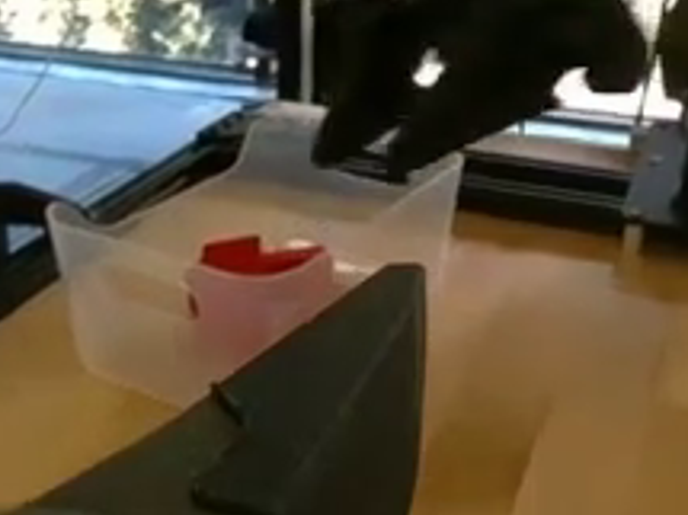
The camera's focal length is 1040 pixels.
Find the distance between the point at (289,276) and the camera.
(A) 47.5 cm (B) 109.2 cm (C) 72.0 cm
-> (A) 47.5 cm
Give an estimate of the distance between the point at (289,276) and the point at (574,395).
(A) 15.7 cm (B) 25.8 cm
-> (A) 15.7 cm
From the viewpoint of this shot, is the point at (209,385) under 96 cm away?
(A) Yes (B) No
-> (A) Yes
Of the point at (116,97) and the point at (574,395), which one is farther from the camera?
(A) the point at (116,97) (B) the point at (574,395)
-> (A) the point at (116,97)
Report the depth value at the point at (568,155).
(A) 122.3 cm (B) 195.5 cm (C) 76.4 cm (D) 312.7 cm
-> (C) 76.4 cm
Which one's further back, the point at (395,94) or the point at (46,75)?
(A) the point at (46,75) (B) the point at (395,94)
-> (A) the point at (46,75)
What's the as-the-crow-flies distance from the point at (568,155) to the point at (46,75)?
(A) 350.0 cm (B) 1125.6 cm (C) 627.7 cm
-> (A) 350.0 cm
